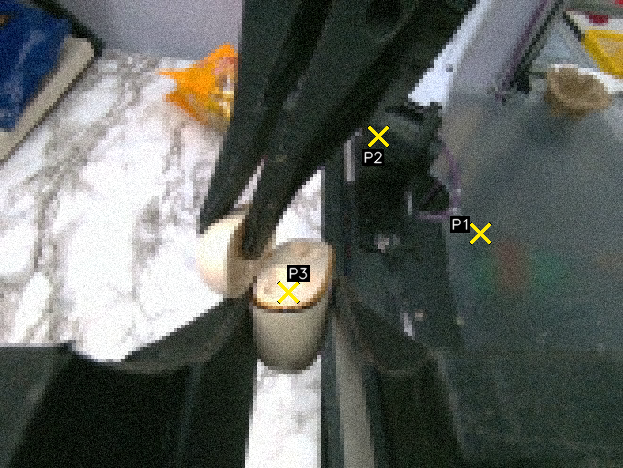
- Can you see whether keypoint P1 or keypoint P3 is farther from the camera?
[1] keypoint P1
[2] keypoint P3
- [1]
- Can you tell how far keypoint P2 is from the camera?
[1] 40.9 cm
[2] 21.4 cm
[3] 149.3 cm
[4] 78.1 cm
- [1]
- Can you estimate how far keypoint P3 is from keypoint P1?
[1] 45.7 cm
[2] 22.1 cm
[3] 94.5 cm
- [1]
